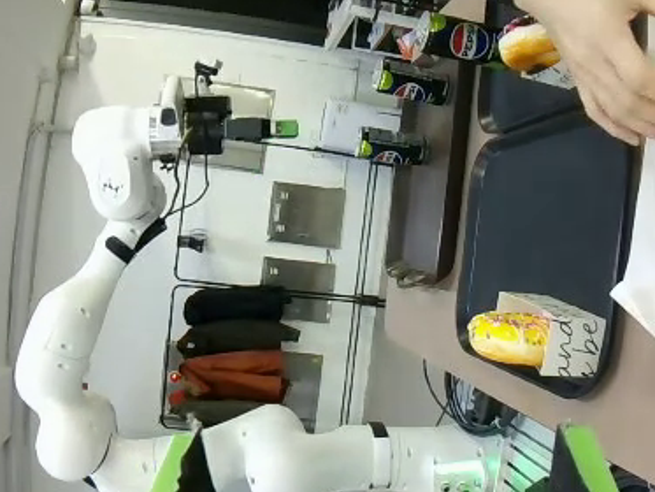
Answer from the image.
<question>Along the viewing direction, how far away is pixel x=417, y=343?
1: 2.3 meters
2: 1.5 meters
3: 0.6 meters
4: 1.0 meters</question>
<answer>4</answer>
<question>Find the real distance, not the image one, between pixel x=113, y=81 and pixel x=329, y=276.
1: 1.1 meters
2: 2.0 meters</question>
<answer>2</answer>
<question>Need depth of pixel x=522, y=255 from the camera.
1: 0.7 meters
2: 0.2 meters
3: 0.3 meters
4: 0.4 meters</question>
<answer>1</answer>
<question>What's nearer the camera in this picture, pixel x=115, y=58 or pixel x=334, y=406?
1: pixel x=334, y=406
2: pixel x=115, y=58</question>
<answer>2</answer>
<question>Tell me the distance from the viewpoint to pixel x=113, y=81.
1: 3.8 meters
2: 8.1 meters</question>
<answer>1</answer>
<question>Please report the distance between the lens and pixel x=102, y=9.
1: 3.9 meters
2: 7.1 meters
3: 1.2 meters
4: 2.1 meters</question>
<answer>1</answer>
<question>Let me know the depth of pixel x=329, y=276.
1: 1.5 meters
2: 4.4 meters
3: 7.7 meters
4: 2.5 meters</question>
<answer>2</answer>
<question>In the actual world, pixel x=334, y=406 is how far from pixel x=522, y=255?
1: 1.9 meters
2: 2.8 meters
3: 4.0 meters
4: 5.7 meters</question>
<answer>3</answer>
